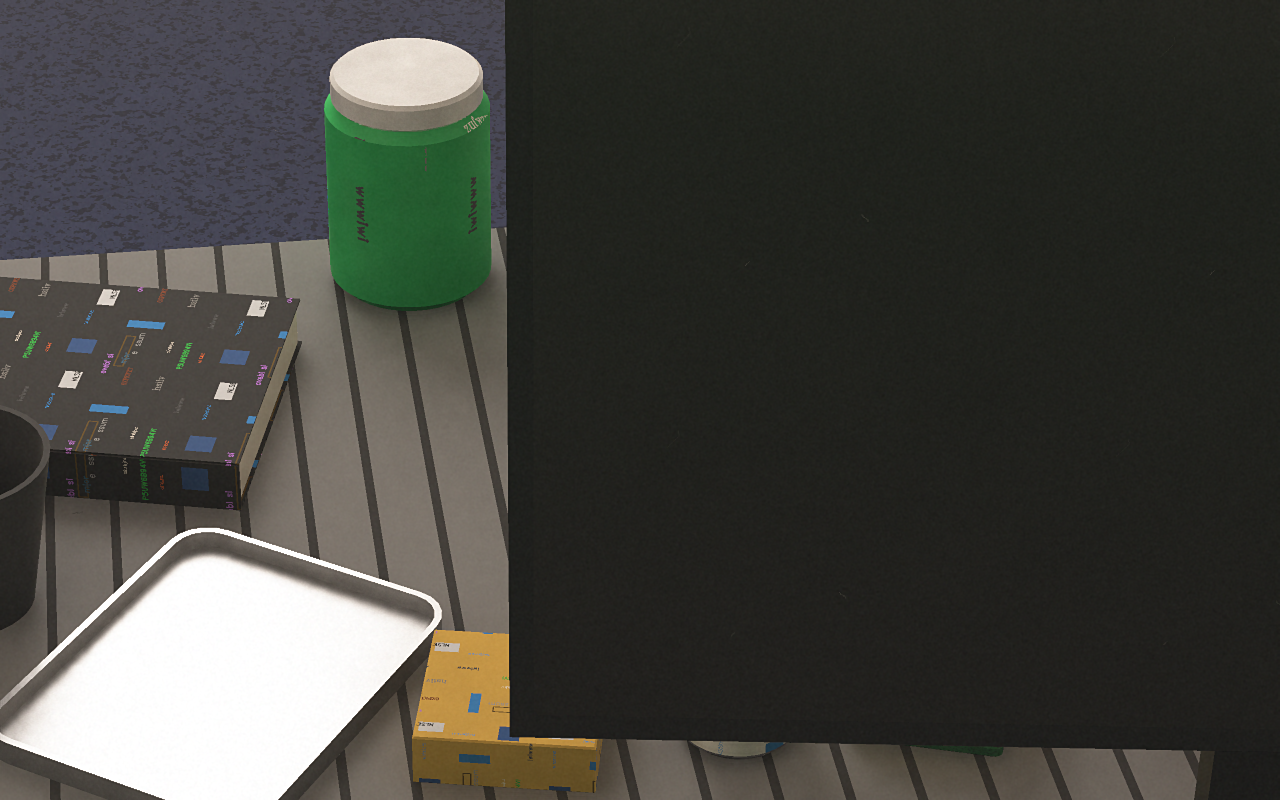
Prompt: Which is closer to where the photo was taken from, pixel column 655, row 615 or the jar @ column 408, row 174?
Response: pixel column 655, row 615

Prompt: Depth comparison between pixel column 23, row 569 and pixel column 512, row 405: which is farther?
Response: pixel column 23, row 569

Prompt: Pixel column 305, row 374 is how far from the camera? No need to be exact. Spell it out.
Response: one hundred seventy-four centimetres

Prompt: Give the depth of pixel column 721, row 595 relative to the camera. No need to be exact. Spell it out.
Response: one hundred twenty-three centimetres

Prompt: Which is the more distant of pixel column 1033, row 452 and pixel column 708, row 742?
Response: pixel column 708, row 742

